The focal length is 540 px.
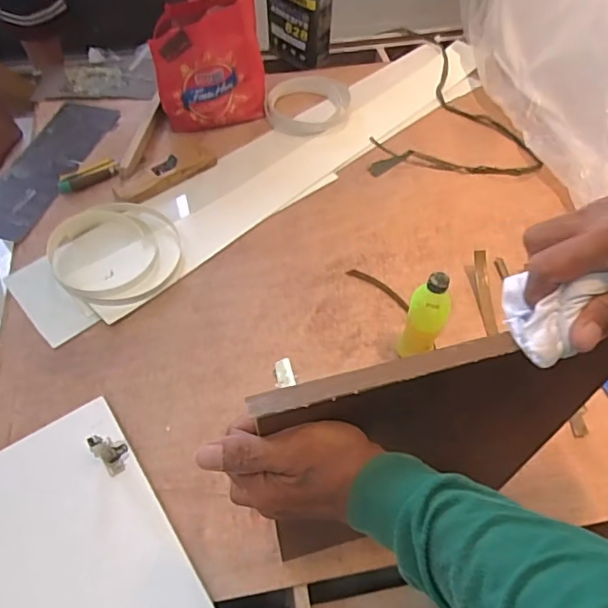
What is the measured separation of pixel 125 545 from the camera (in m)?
0.74

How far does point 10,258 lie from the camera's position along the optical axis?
3.544ft

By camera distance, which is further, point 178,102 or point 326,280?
point 178,102

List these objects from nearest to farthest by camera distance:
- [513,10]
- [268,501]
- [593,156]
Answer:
[268,501] < [593,156] < [513,10]

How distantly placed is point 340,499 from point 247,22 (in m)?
1.14

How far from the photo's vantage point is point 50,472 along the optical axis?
2.562 feet

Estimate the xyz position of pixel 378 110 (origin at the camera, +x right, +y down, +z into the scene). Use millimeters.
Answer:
(191, -496, 1391)

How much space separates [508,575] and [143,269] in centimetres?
92.6

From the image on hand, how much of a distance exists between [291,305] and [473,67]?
0.92m

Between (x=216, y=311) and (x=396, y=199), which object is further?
(x=396, y=199)

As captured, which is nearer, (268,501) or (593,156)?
(268,501)

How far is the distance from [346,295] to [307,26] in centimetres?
79.8

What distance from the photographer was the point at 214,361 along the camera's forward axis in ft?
3.13

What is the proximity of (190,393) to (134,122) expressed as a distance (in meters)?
0.78

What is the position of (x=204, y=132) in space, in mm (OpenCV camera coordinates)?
(-241, -416, 1315)

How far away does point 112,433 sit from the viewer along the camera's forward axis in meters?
0.85

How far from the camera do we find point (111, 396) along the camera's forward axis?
36.47 inches

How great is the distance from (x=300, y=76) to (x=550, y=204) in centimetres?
73.1

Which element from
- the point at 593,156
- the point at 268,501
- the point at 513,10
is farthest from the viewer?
the point at 513,10

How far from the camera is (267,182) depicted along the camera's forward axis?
1264mm

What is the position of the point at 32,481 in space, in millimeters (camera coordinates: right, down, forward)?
(-383, 250, 766)

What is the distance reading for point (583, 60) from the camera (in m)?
1.16

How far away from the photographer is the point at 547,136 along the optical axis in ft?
4.13
